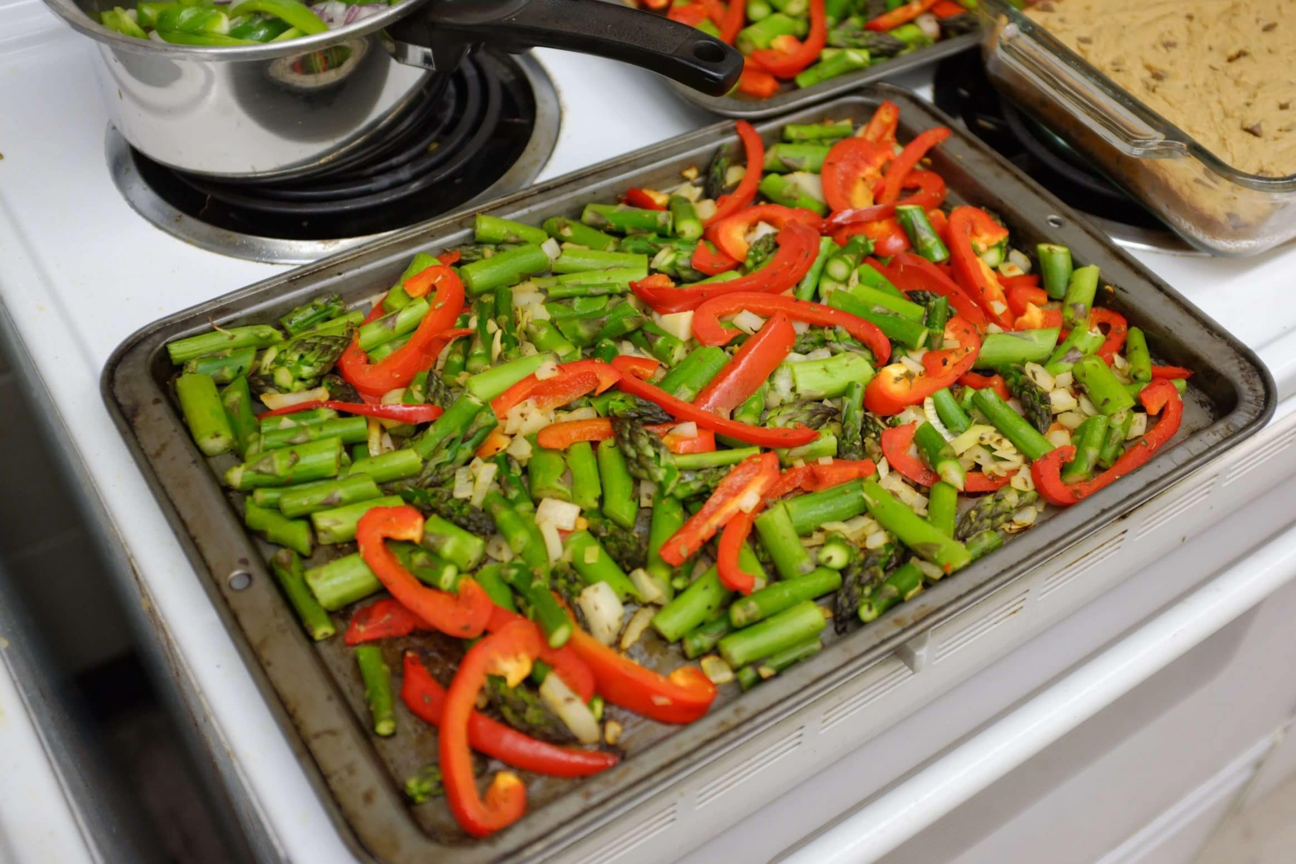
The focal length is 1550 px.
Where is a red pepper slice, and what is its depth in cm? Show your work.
Pixel: (495, 731)
Opposite edges: (401, 685), (601, 771)
Size in the image = √((601 − 401)² + (771 − 685)²) = 218 px
Actual size ≈ 7.4 cm
Depth = focal length × actual size ÷ size in the image = 1550 × 7.4 ÷ 218 = 52.6 cm
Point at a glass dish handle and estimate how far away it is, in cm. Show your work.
Pixel: (1083, 98)
Opposite edges: (1000, 38), (1183, 155)
Size in the image = √((1183 − 1000)² + (155 − 38)²) = 217 px
Actual size ≈ 10.0 cm
Depth = focal length × actual size ÷ size in the image = 1550 × 10.0 ÷ 217 = 71.4 cm
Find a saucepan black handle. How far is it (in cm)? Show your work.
Pixel: (566, 33)
Opposite edges: (394, 24), (742, 56)
Size in the image = √((742 − 394)² + (56 − 24)²) = 349 px
Actual size ≈ 14.7 cm
Depth = focal length × actual size ÷ size in the image = 1550 × 14.7 ÷ 349 = 65.3 cm
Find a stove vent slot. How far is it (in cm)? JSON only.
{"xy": [618, 846], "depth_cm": 54.0}
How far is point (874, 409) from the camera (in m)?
0.661
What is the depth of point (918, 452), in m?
0.644
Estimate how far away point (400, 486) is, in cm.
61.5
